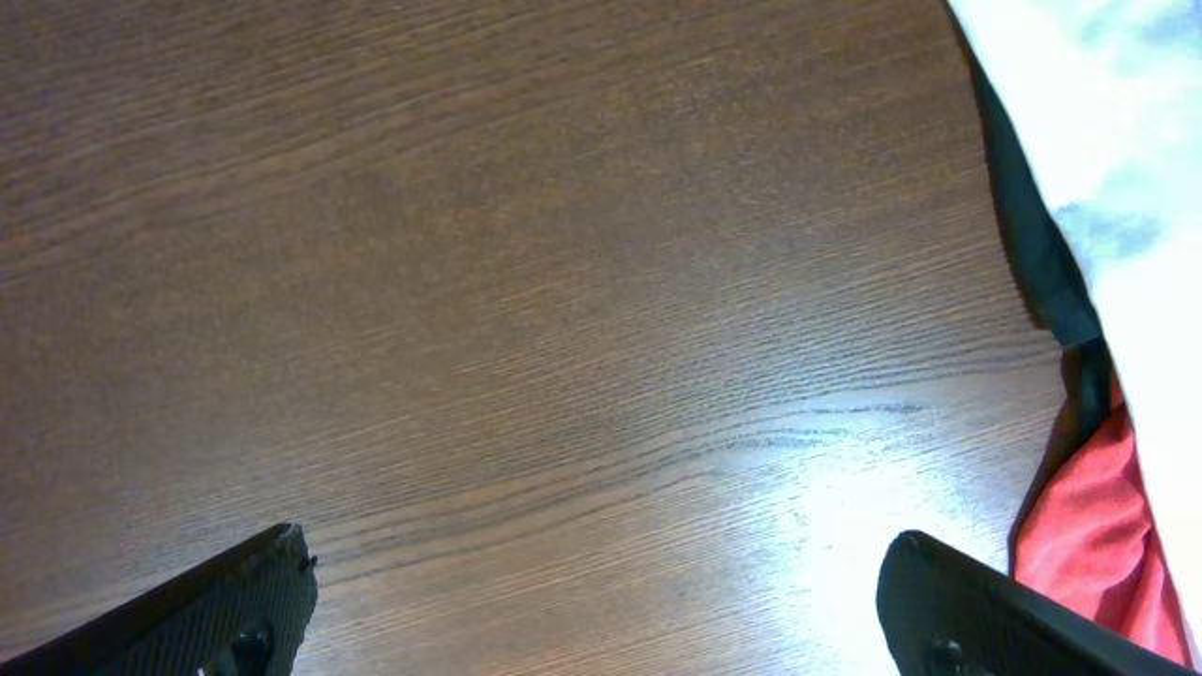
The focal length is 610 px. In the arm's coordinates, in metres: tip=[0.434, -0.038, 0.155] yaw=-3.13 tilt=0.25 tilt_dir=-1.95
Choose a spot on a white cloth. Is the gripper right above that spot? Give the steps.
White cloth: at (1092, 64)
Going straight down, the gripper lands at: (560, 340)
Gap right in the image ~ 0.196 m
Gap up in the image ~ 0.108 m
Image right, in the arm's axes = (cos(yaw), sin(yaw)) = (cos(-3.13), sin(-3.13)) = (-1.000, -0.012)
Image up, in the arm's axes = (-sin(yaw), cos(yaw)) = (0.012, -1.000)
Move = gap right * image right + gap up * image up = 0.196 * (-1.000, -0.012) + 0.108 * (0.012, -1.000) = (-0.195, -0.110) m
Goal = tip + move = (0.434, -0.038) + (-0.195, -0.110) = (0.239, -0.148) m
Length of the move = sqrt((-0.195)**2 + (-0.110)**2) = 0.224 m
Lined up (within 0.02 m)? 0.224 >= 0.02, so no
